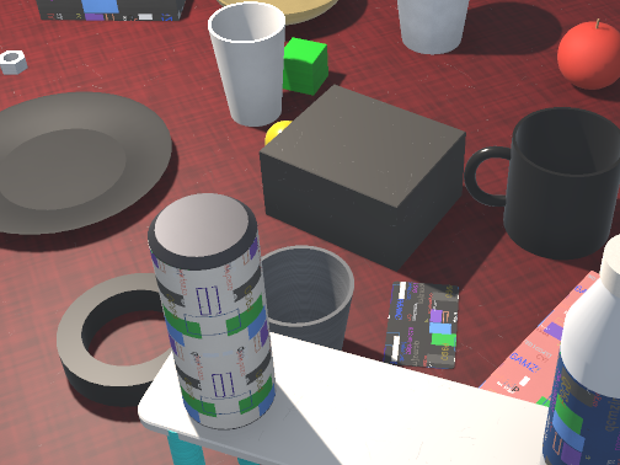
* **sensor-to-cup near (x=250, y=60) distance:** 91.8 centimeters
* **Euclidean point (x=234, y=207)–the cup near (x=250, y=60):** 44.7 centimeters
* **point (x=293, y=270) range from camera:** 75.6 centimeters
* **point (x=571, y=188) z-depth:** 77.4 centimeters
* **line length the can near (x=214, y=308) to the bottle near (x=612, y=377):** 18.8 centimeters
